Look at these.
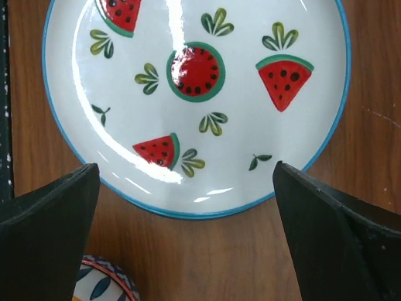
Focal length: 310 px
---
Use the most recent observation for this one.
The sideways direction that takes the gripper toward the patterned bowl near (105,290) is left.
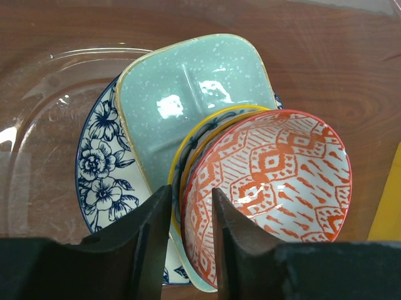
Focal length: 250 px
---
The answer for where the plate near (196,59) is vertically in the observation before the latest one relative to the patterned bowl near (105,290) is up.
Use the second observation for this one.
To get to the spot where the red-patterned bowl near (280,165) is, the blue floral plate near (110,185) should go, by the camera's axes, 135 mm to the right, 18 mm up and 19 mm back.
